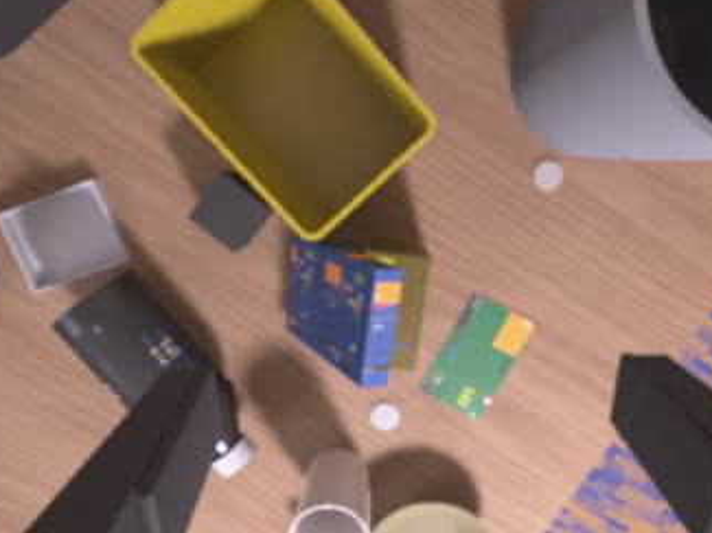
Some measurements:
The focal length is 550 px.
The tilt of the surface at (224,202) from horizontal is 0°.
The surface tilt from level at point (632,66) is 90°.
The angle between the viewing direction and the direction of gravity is 11°.
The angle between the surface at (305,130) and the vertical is 90°.
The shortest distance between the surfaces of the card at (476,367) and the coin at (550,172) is 86 mm.
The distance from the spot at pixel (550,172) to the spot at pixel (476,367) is 151 mm.
